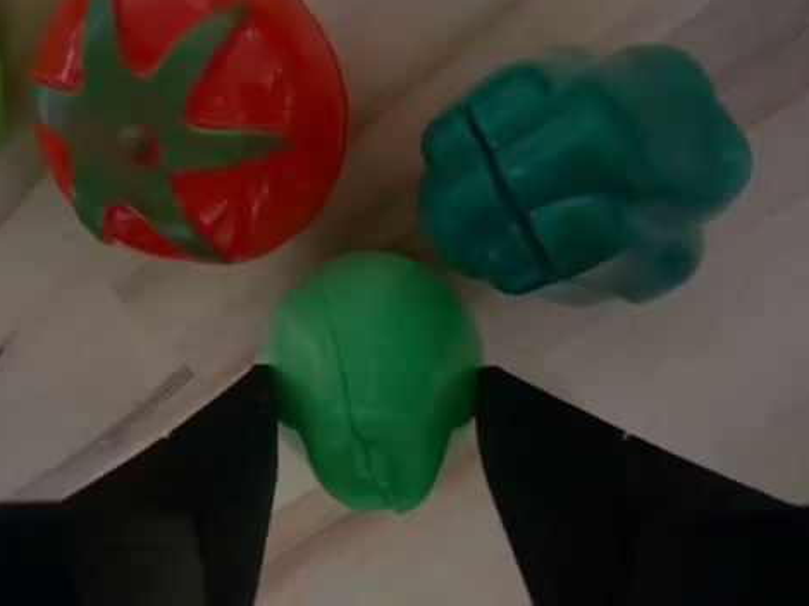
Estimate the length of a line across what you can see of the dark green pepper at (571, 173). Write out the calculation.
Actual size ≈ 4.9 cm
Endpoints: (422, 173), (749, 173)
Apparent size = 749 - 422 = 327 px
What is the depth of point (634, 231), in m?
0.073
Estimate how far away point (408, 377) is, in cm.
10.1
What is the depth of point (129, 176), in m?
0.086
